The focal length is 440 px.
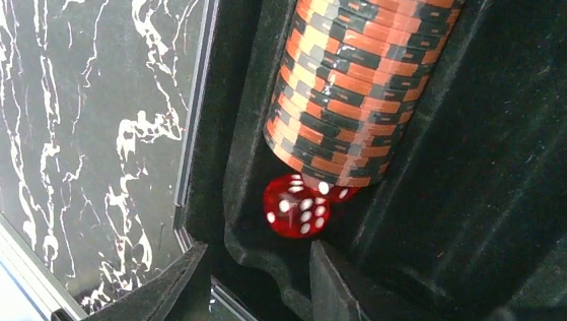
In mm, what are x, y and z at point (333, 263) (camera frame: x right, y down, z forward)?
(13, 27, 113)

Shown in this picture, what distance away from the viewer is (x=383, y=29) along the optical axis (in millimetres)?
101

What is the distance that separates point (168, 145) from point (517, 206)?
0.167 meters

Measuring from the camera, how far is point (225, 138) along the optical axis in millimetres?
145

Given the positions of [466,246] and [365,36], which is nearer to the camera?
[365,36]

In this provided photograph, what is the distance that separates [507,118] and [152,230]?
0.687ft

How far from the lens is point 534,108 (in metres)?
0.116

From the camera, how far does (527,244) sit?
0.393ft

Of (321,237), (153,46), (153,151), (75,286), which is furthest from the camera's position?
(75,286)

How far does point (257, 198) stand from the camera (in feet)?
0.522

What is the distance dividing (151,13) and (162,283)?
0.504ft

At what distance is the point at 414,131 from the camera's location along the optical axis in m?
0.120

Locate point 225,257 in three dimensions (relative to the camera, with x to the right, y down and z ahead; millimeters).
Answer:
(-21, 36, 159)

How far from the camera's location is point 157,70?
22.1cm

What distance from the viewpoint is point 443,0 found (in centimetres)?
9.9

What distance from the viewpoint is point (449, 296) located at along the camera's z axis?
0.142m

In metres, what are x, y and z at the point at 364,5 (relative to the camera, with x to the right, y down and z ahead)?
(0.018, -0.034, 0.100)

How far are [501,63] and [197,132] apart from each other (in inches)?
3.43

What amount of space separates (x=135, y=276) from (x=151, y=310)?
0.769ft

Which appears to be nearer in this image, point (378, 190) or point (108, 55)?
point (378, 190)

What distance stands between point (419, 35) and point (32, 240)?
0.419 metres

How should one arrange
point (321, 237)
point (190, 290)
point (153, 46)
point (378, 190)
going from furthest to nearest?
point (153, 46) → point (321, 237) → point (378, 190) → point (190, 290)

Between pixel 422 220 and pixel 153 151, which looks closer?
pixel 422 220
